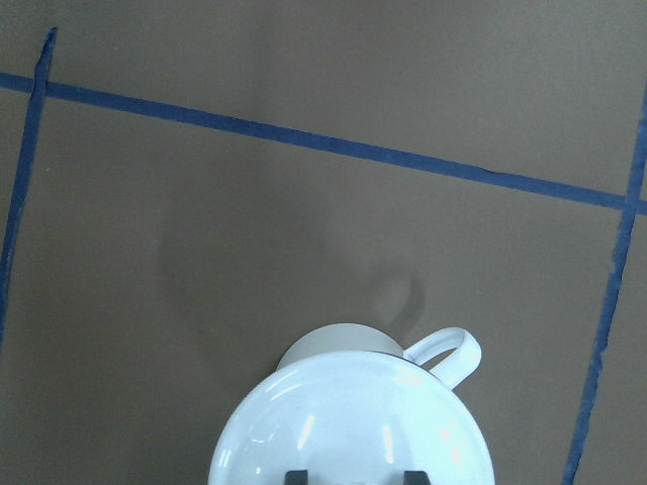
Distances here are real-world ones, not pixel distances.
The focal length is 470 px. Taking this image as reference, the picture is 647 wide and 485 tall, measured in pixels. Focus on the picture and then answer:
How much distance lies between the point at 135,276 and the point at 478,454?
0.761 feet

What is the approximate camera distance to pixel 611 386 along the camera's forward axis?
316mm

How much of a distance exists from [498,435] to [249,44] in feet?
1.008

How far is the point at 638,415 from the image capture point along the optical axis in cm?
31.8

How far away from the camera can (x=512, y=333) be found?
1.029 ft

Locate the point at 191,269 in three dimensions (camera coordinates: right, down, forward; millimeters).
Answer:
(-87, 16, 308)

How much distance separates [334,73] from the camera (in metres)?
0.303

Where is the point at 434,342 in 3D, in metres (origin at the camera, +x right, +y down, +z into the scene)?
(0.066, 0.058, 0.281)

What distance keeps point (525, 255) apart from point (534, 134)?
0.260 feet

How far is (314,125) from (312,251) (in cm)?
8.2

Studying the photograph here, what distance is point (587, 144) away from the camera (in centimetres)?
30.8

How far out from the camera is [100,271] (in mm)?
307

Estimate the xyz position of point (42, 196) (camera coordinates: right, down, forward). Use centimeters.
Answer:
(-18.3, -3.1, 30.5)

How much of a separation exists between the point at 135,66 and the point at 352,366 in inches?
9.59

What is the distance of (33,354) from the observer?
1.015ft

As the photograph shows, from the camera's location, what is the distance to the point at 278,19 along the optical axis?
0.301 meters

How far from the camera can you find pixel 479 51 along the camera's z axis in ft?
0.998

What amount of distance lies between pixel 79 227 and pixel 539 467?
347 mm
